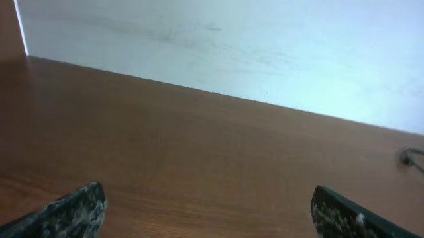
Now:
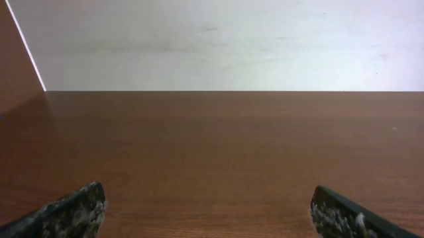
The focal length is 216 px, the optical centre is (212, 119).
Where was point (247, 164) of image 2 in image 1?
[227, 169]
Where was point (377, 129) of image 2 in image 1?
[351, 157]
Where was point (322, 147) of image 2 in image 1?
[299, 165]
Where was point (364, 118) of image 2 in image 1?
[340, 144]
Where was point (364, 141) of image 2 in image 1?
[338, 165]
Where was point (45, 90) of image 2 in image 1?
[27, 54]
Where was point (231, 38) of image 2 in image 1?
[232, 43]
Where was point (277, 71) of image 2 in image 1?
[269, 83]
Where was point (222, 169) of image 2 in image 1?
[203, 170]
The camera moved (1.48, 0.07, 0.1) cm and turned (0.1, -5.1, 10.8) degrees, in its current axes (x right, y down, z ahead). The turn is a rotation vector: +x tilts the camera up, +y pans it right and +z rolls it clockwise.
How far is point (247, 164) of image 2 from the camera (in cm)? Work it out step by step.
Match in image 1: (227, 169)
Lens distortion: small
Corrected for the turn = (227, 169) rotated by (-0.1, 5.1, -10.8) degrees = (256, 164)
Disparity in x = 256 - 247 = 9 px, too small to triangulate
Depth ~ 35.7 cm
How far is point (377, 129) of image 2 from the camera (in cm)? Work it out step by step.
Match in image 1: (351, 157)
Lens distortion: small
Corrected for the turn = (351, 157) rotated by (-0.1, 5.1, -10.8) degrees = (385, 130)
Disparity in x = 385 - 377 = 8 px, too small to triangulate
Depth ~ 43.9 cm
